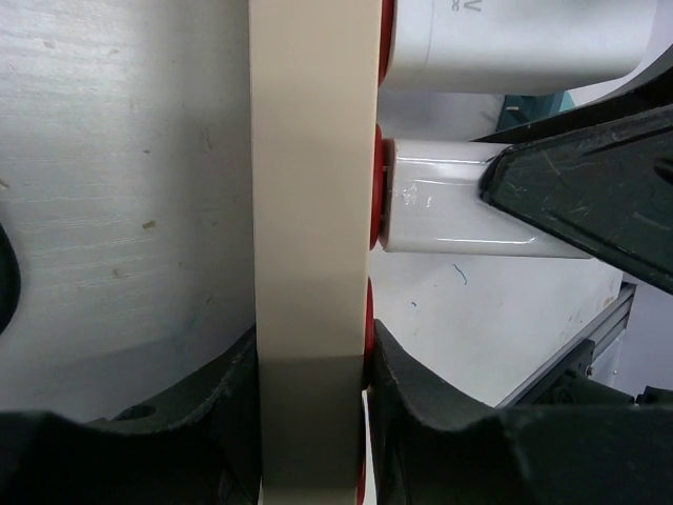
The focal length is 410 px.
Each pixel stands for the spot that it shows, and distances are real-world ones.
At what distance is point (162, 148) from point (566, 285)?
1.288ft

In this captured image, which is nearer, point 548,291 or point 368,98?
point 368,98

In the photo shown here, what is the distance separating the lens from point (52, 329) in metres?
0.104

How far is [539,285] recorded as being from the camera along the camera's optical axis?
34.2cm

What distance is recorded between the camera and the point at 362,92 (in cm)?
8.6

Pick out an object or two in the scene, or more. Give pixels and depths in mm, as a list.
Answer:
- socket (313, 189): 91 mm

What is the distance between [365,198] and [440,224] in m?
0.021

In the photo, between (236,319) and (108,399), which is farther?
(236,319)

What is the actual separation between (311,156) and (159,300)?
67 millimetres

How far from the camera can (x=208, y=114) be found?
11.8 cm

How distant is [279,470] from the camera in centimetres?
11.2

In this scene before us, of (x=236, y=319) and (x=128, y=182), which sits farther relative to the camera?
(x=236, y=319)

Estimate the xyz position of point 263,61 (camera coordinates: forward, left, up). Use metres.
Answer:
(0.083, 0.016, 0.039)

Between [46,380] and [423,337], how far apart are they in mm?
175

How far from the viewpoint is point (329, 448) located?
0.111 meters

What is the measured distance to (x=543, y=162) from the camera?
0.290 ft

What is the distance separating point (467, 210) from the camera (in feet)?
0.327

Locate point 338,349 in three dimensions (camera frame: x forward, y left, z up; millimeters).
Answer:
(104, 1, -24)
